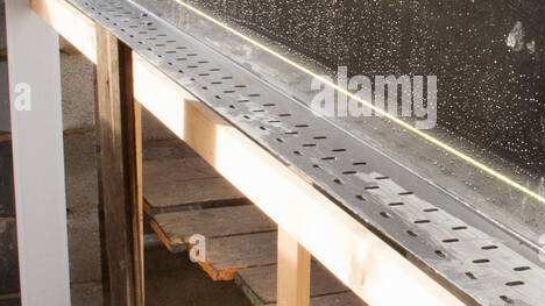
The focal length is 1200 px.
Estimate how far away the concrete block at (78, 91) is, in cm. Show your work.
Edges: (77, 53), (79, 130)
Real size ≈ 36.8 cm
Apparent size = √((79 − 77)² + (130 − 53)²) = 77 px
Distance from the camera = focal length × real size ÷ apparent size = 1200 × 36.8 ÷ 77 = 573.5 cm
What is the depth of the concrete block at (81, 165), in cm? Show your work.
Edges: (80, 131), (83, 205)
Real size ≈ 36.0 cm
Apparent size = √((83 − 80)² + (205 − 131)²) = 74 px
Distance from the camera = focal length × real size ÷ apparent size = 1200 × 36.0 ÷ 74 = 583.8 cm
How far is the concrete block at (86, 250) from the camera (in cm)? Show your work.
Edges: (82, 208), (86, 282)
Real size ≈ 35.9 cm
Apparent size = √((86 − 82)² + (282 − 208)²) = 74 px
Distance from the camera = focal length × real size ÷ apparent size = 1200 × 35.9 ÷ 74 = 582.2 cm
